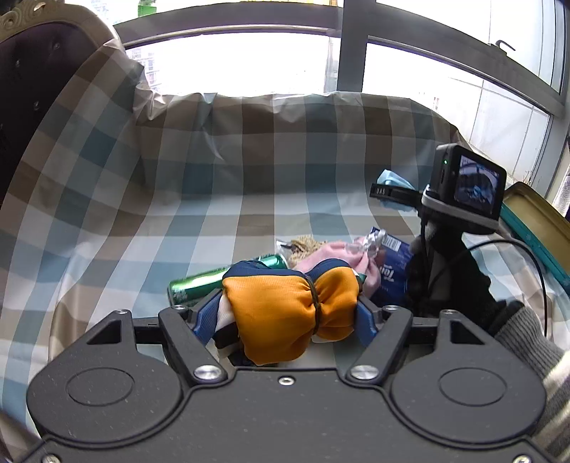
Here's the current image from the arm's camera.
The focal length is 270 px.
the point at (341, 48)/the point at (437, 259) farther from lens	point at (341, 48)
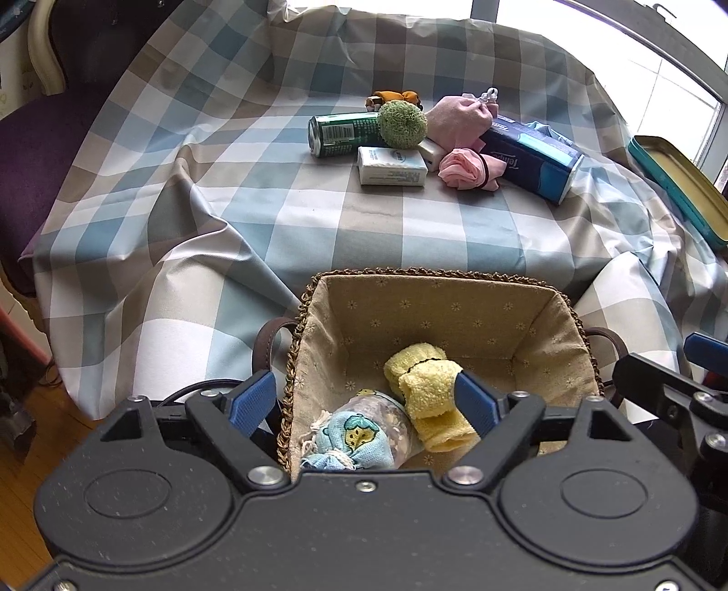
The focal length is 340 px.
the point at (449, 431)/the point at (497, 537) farther from lens	point at (449, 431)
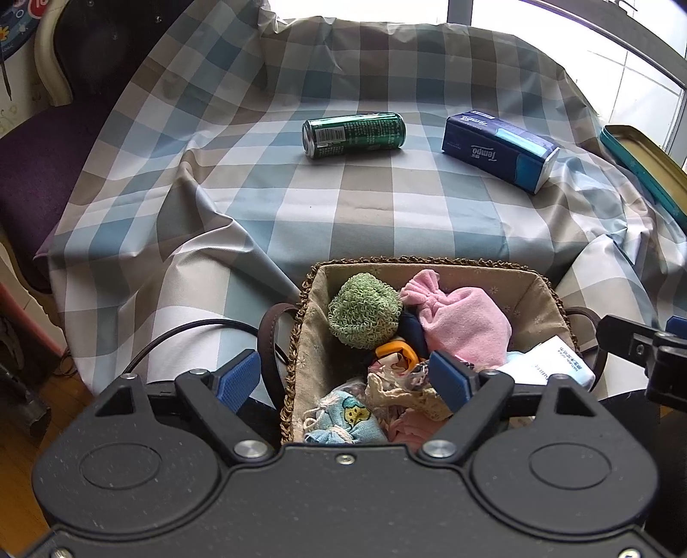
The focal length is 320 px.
the point at (530, 275)/the point at (376, 92) farther from lens	point at (376, 92)
